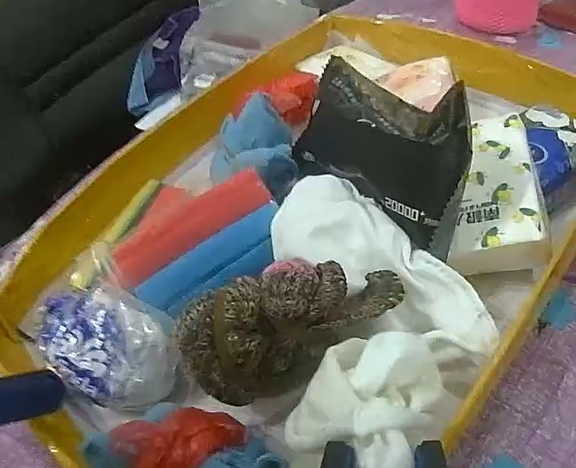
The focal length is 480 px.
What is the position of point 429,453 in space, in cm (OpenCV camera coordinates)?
(3.2, 5.1, 9.9)

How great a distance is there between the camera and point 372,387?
0.377ft

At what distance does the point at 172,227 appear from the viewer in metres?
0.212

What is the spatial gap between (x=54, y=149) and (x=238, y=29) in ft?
1.439

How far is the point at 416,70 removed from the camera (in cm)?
26.3

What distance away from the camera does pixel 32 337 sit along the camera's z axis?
0.775 feet

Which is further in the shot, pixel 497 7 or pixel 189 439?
pixel 497 7

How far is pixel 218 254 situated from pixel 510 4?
1.053 feet

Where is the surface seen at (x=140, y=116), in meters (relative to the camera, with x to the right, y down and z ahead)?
(-0.335, -0.271, 1.025)

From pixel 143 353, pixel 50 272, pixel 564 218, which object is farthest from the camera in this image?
pixel 50 272

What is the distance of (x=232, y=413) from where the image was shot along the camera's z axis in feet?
0.588

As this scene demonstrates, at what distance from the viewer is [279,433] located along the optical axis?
16.8 cm

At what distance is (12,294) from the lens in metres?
0.232

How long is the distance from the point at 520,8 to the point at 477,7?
36 mm

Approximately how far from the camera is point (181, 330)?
0.168 m

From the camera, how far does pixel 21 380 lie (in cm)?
15.8

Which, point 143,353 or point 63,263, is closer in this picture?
point 143,353

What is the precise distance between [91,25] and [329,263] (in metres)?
1.042

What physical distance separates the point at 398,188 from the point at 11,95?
99.0 centimetres

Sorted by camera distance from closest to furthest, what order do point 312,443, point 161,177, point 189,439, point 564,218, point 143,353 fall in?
1. point 312,443
2. point 189,439
3. point 143,353
4. point 564,218
5. point 161,177

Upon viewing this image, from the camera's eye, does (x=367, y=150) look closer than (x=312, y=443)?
No

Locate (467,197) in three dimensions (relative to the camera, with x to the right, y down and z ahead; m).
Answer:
(0.072, -0.016, 0.187)

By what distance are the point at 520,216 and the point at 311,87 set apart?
159mm
